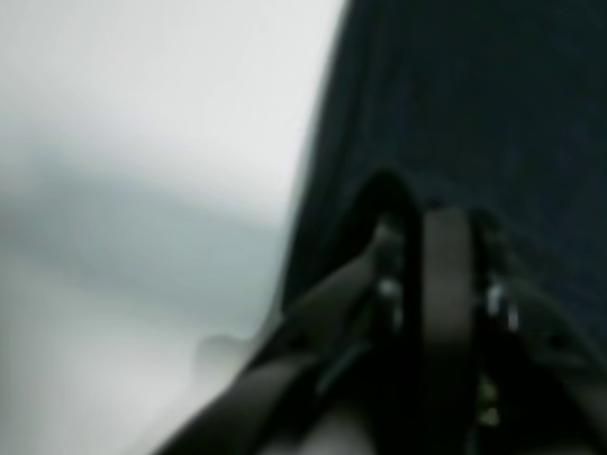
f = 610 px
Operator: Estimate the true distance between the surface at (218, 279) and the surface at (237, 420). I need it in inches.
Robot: Around 6.0 in
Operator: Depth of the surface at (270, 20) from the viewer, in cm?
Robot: Around 24.8 cm
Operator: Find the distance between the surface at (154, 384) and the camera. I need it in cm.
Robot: Around 21.3 cm
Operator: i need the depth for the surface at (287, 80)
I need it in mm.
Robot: Around 241 mm
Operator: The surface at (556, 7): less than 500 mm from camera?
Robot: Yes
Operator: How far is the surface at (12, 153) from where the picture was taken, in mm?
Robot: Around 235 mm
